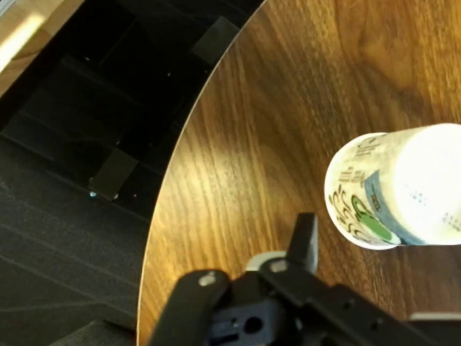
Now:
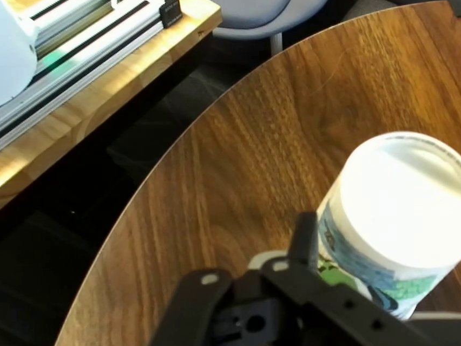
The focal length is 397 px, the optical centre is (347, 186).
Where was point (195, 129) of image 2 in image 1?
[238, 43]
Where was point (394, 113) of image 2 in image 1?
[432, 32]
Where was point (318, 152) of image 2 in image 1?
[356, 74]
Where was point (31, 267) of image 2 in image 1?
[40, 92]
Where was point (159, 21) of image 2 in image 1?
out of view
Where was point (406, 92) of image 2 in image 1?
[448, 6]
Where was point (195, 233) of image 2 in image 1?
[246, 151]
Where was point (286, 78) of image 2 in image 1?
out of view
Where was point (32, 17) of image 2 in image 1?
out of view
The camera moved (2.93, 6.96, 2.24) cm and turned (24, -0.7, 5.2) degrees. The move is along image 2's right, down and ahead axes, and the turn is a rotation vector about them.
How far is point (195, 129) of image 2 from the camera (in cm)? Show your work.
Match in image 1: (238, 43)
Lens distortion: small
With the camera's turn undone = (238, 43) rotated by (-24, 0.7, -5.2) degrees = (244, 225)
Disparity in y = 225 - 129 = 96 px
Pixels from centre = 225 - 186 = 39 px
Depth = (focal length * move down - pixels from centre * move ahead) / disparity = (397 * 6.96 - 39 * 2.24) / 96 = (2763.12 - 87.36) / 96 = 2675.76 / 96 = 27.9 cm
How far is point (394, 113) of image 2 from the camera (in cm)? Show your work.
Match in image 1: (432, 32)
Lens distortion: small
With the camera's turn undone = (432, 32) rotated by (-24, 0.7, -5.2) degrees = (425, 198)
Disparity in y = 198 - 113 = 85 px
Pixels from centre = 198 - 186 = 12 px
Depth = (focal length * move down - pixels from centre * move ahead) / disparity = (397 * 6.96 - 12 * 2.24) / 85 = (2763.12 - 26.88) / 85 = 2736.24 / 85 = 32.2 cm
